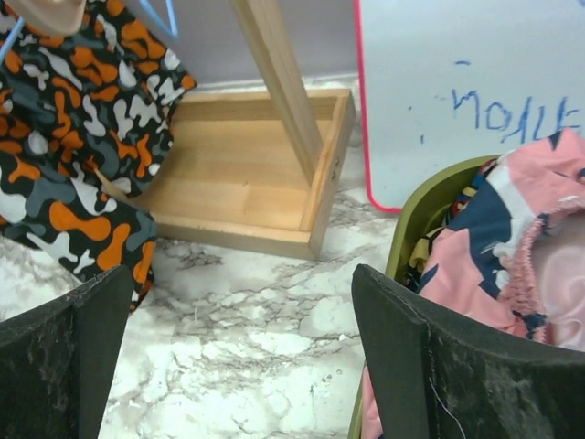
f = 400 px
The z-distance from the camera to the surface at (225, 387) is 0.457 m.
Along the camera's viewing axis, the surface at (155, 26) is 0.616 m out.
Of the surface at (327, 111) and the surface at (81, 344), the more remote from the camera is the surface at (327, 111).
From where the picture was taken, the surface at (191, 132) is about 0.673 m away.
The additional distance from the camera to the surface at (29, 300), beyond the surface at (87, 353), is 0.502 m.
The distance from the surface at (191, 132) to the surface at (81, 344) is 0.612 m.
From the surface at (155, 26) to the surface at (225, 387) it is 0.549 m.
